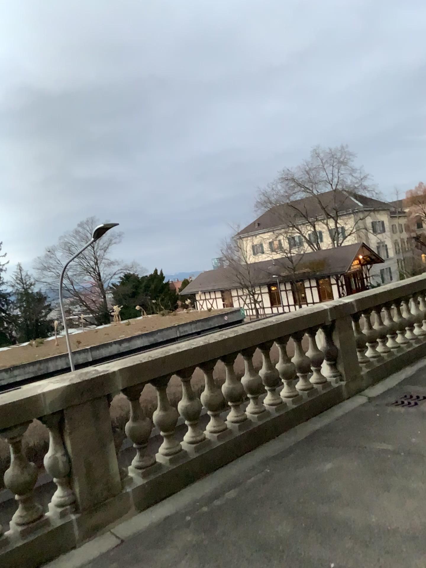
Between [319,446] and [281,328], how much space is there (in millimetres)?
1218

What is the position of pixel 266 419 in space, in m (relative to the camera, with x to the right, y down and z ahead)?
(0.51, 1.34, 4.45)

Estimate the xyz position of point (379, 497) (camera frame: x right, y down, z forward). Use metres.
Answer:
(1.06, 1.38, 2.96)

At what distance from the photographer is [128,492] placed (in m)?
3.42

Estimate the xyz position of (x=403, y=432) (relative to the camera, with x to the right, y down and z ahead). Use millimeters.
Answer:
(1604, 1295, 3928)

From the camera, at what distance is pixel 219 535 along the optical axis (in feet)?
9.51

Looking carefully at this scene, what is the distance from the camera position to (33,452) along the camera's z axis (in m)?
3.06

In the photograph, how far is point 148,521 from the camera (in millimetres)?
3252

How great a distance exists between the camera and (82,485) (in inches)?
127

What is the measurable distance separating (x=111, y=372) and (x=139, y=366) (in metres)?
0.29

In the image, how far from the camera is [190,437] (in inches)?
157

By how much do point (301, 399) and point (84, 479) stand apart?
95.7 inches

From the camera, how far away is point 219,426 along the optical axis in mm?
4180

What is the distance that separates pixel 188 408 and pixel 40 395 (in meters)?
1.35

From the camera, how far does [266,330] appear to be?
4633mm

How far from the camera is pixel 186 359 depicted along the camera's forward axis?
3.94 metres
